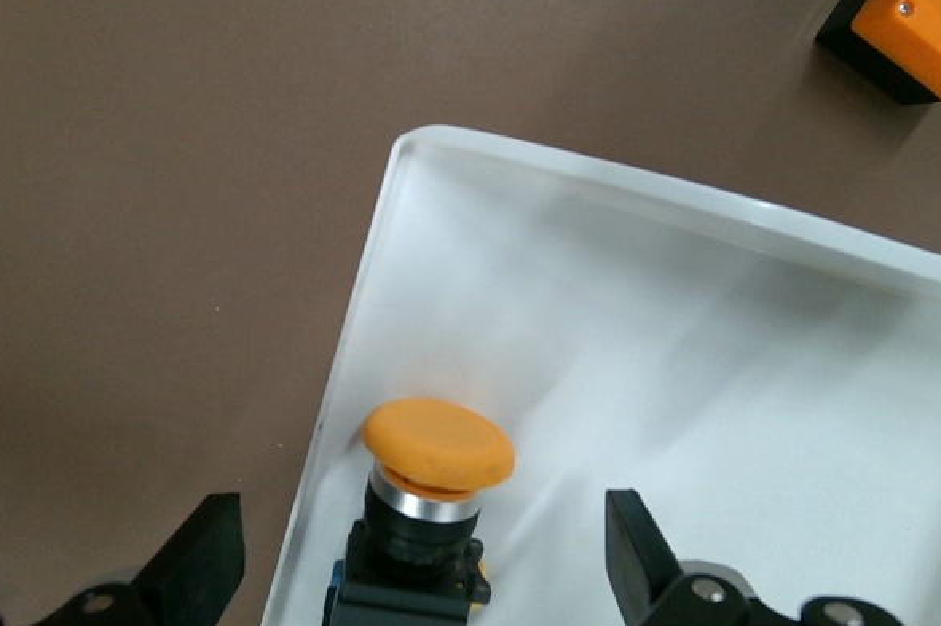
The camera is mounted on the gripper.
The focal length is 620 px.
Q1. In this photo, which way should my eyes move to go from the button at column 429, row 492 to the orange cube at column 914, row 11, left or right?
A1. Right

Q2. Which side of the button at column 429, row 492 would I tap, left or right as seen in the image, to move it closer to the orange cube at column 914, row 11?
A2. Left

